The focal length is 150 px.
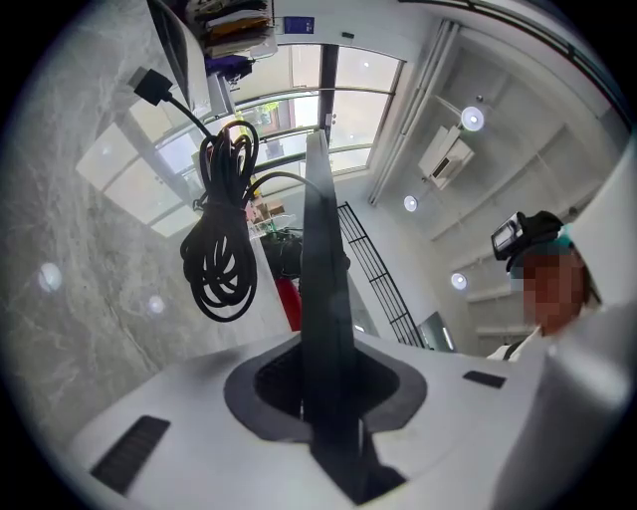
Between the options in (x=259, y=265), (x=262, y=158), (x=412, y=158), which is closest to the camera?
(x=259, y=265)

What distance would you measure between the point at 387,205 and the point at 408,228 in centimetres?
129.4

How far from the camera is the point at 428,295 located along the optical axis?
4708 millimetres

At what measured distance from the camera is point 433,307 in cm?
457.2

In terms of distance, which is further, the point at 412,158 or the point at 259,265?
the point at 412,158

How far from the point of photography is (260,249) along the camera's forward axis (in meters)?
0.787

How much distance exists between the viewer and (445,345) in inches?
171.56

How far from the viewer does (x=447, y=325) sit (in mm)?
4348

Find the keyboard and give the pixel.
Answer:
[323,300]

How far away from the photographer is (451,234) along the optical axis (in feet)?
14.374

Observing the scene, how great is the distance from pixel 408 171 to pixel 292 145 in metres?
4.160

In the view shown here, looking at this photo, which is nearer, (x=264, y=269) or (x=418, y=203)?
(x=264, y=269)

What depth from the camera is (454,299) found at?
15.119ft

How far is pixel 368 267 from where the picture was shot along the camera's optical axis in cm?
491.2

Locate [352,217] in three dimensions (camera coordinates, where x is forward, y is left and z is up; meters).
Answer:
(5.518, -1.218, 1.472)

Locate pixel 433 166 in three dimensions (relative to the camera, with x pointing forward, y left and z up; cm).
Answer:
(318.2, -308.5, 245.8)

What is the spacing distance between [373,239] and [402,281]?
1.805 meters

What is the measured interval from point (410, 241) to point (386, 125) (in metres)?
4.138
